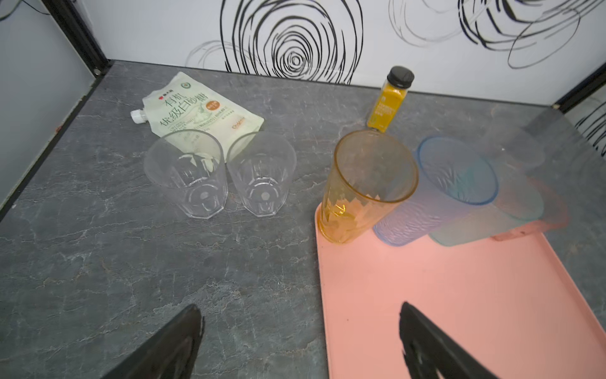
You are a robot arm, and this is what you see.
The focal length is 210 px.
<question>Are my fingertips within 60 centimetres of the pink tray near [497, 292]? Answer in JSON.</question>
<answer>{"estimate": true}</answer>
